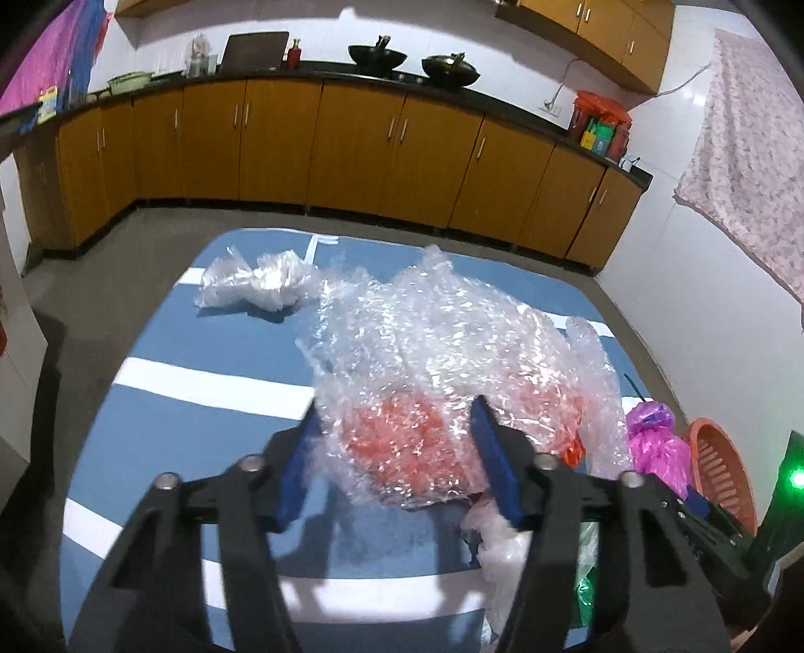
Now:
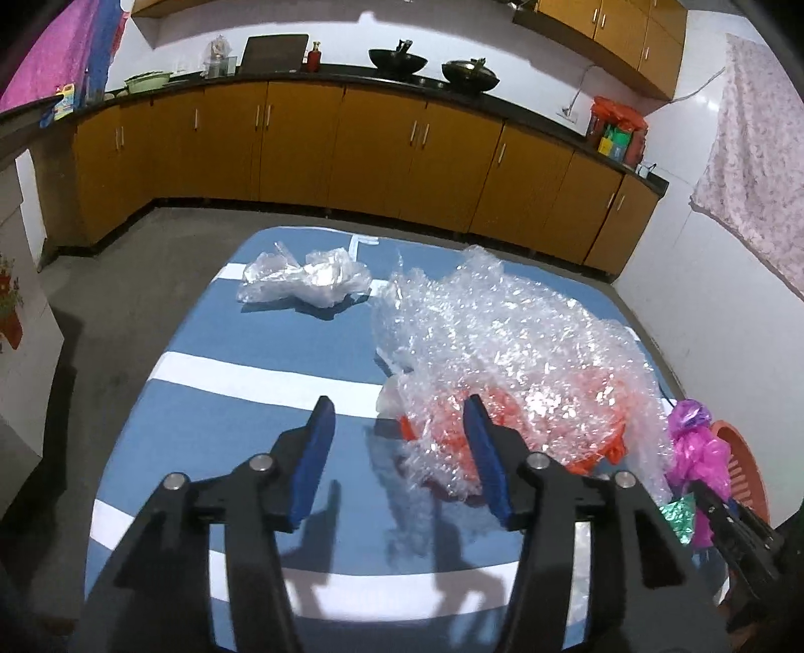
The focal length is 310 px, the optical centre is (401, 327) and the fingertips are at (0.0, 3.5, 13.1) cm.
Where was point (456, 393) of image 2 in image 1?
[380, 398]
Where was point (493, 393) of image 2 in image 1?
[419, 401]
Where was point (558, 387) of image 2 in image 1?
[493, 396]
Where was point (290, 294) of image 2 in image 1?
[241, 298]
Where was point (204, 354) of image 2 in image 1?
[162, 359]
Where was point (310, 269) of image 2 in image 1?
[259, 273]
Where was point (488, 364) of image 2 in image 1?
[417, 370]
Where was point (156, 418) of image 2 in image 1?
[119, 423]
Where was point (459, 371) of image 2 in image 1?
[386, 375]
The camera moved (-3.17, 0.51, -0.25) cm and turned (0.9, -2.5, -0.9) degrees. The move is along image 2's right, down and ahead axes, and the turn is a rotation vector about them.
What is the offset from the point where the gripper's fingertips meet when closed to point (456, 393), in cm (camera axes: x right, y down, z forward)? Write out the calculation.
Same point in image 1: (380, 398)
Lens distortion: small
With the camera's turn undone = (380, 398) rotated by (-0.9, 2.5, 0.9) degrees = (392, 403)
Parallax in x = 392 − 456 = -64 px
Pixels from centre = 392 − 401 = -9 px
Depth = (focal length × move right − pixels from centre × move ahead) / parallax = (310 × (-3.17) − (-9) × (-0.25)) / (-64) = (-982.7 − 2.25) / (-64) = -984.95 / (-64) = 15.4 cm
Right of the camera = (x − centre x) × depth / focal length = (456 − 401) × 15.4 / 310 = 2.7 cm
Down from the camera = (y − centre y) × depth / focal length = (393 − 327) × 15.4 / 310 = 3.3 cm
From the fingertips = (right, down, depth) − fingertips = (2.7, 3.3, 15.4) − (0.0, 3.5, 13.1) = (2.7, -0.2, 2.3) cm
Is that point where the fingertips would close? no
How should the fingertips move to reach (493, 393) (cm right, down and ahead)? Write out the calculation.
Same point in image 1: (419, 401)
Lens distortion: small
With the camera's turn undone = (419, 401) rotated by (-0.9, 2.5, 0.9) degrees = (431, 407)
Parallax in x = 431 − 493 = -62 px
Pixels from centre = 431 − 401 = 30 px
Depth = (focal length × move right − pixels from centre × move ahead) / parallax = (310 × (-3.17) − 30 × (-0.25)) / (-62) = (-982.7 − (-7.5)) / (-62) = -975.2 / (-62) = 15.7 cm
Right of the camera ≈ 4.9 cm
Down from the camera ≈ 3.5 cm
From the fingertips = (right, down, depth) − fingertips = (4.9, 3.5, 15.7) − (0.0, 3.5, 13.1) = (4.9, 0.0, 2.6) cm
Is that point where the fingertips would close? no
